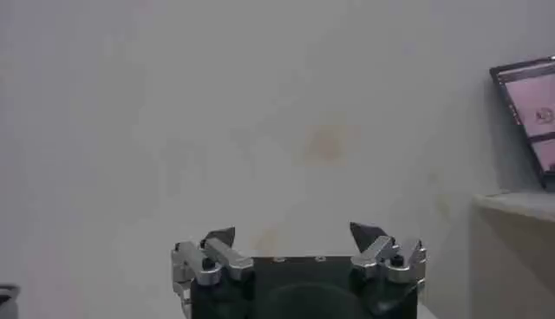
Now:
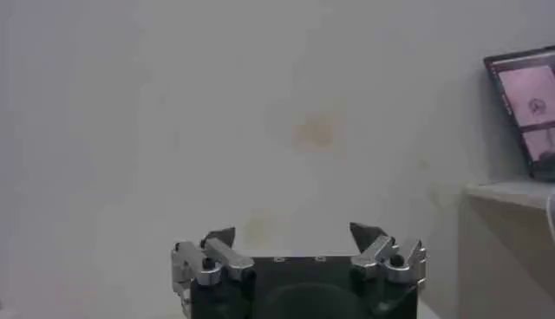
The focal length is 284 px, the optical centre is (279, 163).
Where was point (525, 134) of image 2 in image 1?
[534, 145]
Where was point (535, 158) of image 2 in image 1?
[546, 168]
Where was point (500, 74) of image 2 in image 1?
[507, 85]
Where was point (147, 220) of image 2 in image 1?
[157, 233]
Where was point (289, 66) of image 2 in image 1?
[296, 79]
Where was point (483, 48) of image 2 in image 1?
[489, 58]
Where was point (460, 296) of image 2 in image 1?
[471, 307]
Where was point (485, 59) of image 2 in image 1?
[491, 69]
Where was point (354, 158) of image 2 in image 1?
[361, 169]
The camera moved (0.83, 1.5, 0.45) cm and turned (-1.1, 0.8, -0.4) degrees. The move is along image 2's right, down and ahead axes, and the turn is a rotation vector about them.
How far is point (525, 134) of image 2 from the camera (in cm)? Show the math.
Match in image 1: (534, 145)
Lens distortion: small
Corrected for the turn = (534, 145) rotated by (1.1, -0.8, 0.4) degrees = (527, 142)
Shift in y = 142 - 134 = 8 px, too small to triangulate
Depth ≈ 58.0 cm
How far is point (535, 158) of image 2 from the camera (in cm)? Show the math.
Match in image 1: (546, 168)
Lens distortion: small
Corrected for the turn = (546, 168) rotated by (1.1, -0.8, 0.4) degrees = (539, 164)
Shift in y = 164 - 158 = 6 px, too small to triangulate
Depth ≈ 57.4 cm
